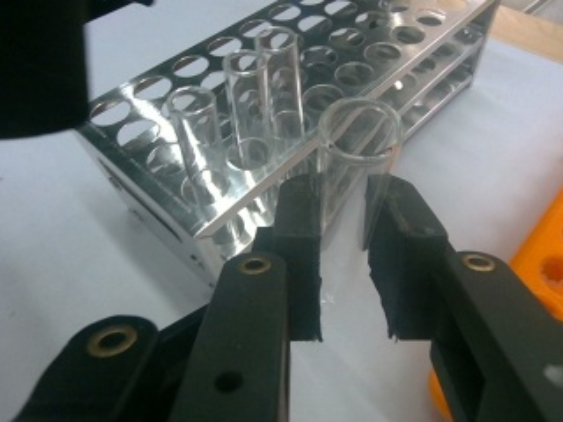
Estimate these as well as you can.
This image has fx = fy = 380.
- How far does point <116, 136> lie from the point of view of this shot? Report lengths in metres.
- Approximately 0.176 metres
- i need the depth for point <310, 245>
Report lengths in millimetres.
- Approximately 77 millimetres
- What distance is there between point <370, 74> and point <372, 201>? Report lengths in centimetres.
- Approximately 12.5 centimetres
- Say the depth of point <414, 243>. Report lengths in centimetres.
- Approximately 7.5 centimetres
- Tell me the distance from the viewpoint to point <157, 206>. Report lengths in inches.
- Approximately 6.1 inches
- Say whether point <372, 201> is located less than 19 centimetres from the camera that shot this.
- Yes
